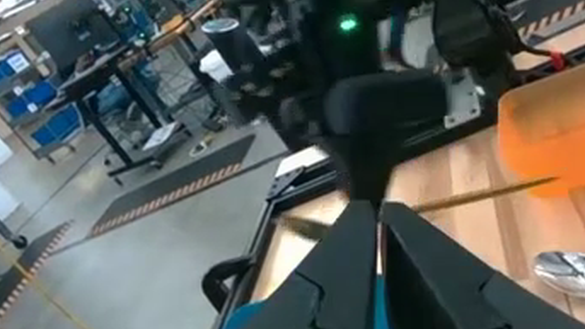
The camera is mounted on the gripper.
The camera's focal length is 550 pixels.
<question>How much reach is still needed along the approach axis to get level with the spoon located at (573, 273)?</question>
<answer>274 millimeters</answer>
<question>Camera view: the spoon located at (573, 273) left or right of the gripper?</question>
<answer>Right</answer>
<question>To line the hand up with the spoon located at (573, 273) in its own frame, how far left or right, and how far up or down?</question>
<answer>184 millimeters right / 202 millimeters down</answer>
